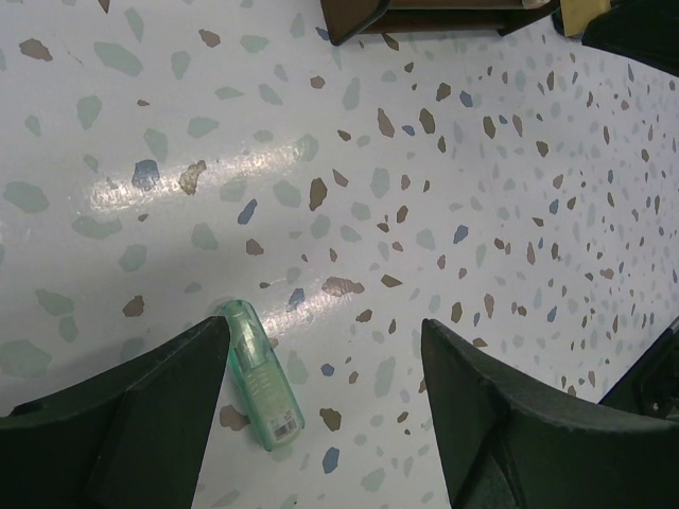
- How far is pixel (418, 172) from where the picture was taken, in millimeters? Reply in plain English.
- Around 299 mm.
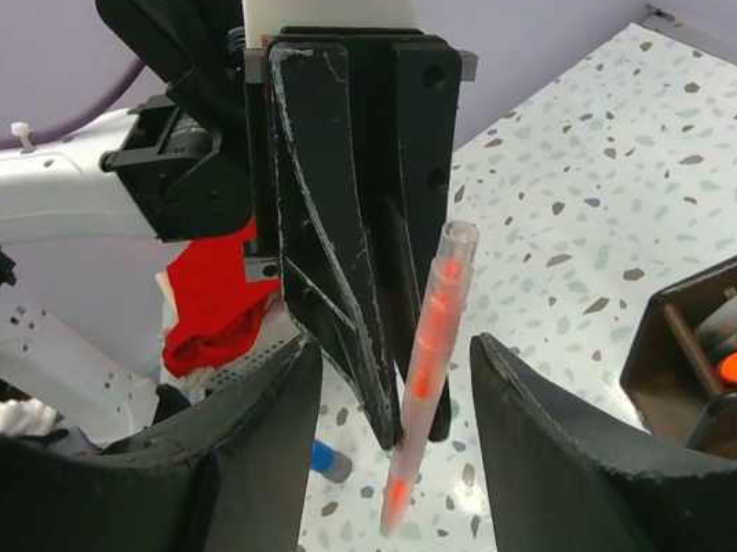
- How far is pixel (255, 17) from where the picture was taken, in millimeters? Reply in plain English.
- Around 172 mm.
